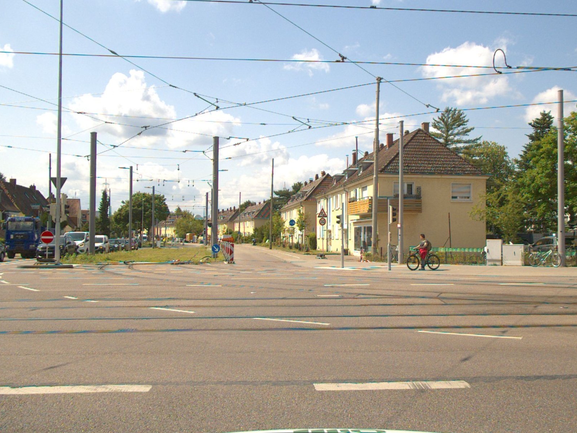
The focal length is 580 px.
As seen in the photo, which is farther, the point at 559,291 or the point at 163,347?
the point at 559,291

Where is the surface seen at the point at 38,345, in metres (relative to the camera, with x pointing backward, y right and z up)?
(-7.73, -3.26, -1.61)

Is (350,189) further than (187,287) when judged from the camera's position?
Yes

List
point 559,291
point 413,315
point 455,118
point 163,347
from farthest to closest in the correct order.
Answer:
point 455,118, point 559,291, point 413,315, point 163,347

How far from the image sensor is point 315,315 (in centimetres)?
1069

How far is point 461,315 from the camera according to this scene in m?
10.5

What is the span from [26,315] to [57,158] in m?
21.9

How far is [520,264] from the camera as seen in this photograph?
1236 inches

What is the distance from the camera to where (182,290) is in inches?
608

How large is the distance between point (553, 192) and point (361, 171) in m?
23.1

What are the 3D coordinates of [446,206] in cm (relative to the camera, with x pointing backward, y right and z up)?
(-4556, 1247, 74)

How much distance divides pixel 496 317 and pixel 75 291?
10290 millimetres

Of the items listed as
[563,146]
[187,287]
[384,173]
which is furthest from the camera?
[384,173]

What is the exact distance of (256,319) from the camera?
10118 millimetres

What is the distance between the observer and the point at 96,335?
8.66m

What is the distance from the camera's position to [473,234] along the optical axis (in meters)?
45.8

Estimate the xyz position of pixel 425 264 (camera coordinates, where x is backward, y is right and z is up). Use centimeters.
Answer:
(-2932, 696, -231)

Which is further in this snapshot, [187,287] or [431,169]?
[431,169]

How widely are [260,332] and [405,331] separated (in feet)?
7.24

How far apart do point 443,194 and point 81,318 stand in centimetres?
3863

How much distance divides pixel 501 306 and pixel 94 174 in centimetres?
3545

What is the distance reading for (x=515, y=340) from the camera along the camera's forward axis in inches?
317

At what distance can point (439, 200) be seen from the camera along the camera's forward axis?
149ft
